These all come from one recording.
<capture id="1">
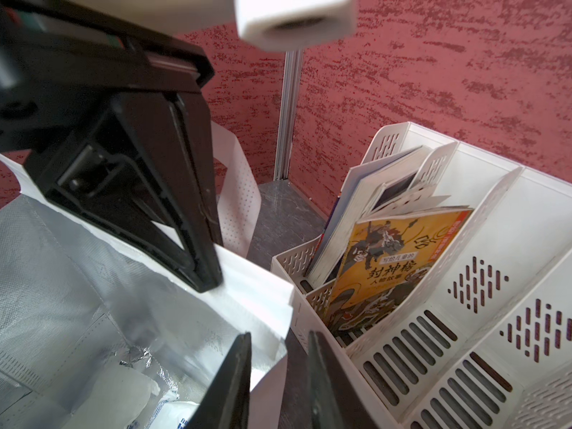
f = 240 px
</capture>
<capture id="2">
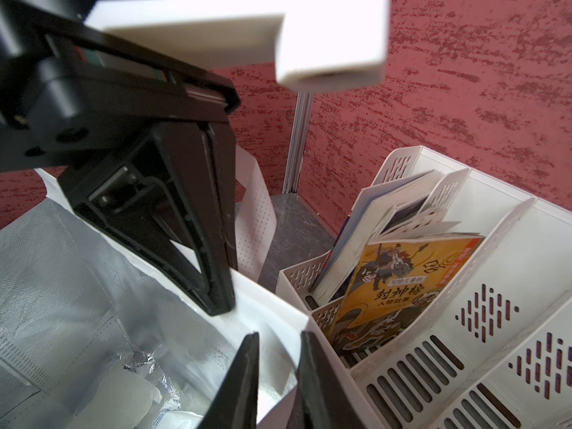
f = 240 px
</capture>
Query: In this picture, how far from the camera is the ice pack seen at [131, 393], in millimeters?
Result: 289
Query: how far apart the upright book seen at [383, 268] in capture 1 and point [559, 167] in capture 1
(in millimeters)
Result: 229
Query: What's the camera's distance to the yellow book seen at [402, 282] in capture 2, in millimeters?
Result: 315
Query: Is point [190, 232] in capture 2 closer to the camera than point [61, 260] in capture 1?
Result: Yes
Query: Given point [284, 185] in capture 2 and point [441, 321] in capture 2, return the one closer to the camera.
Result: point [441, 321] in capture 2
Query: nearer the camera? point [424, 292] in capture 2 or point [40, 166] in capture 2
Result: point [40, 166] in capture 2
